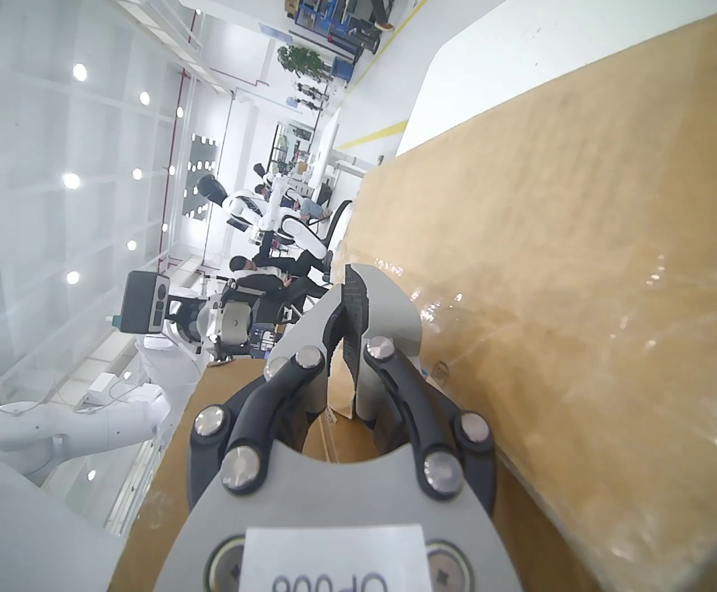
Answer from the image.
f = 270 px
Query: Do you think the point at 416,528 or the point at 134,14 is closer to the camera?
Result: The point at 416,528
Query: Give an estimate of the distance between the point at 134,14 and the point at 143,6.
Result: 53.6 centimetres
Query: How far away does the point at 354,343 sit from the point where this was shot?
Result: 10.9 centimetres
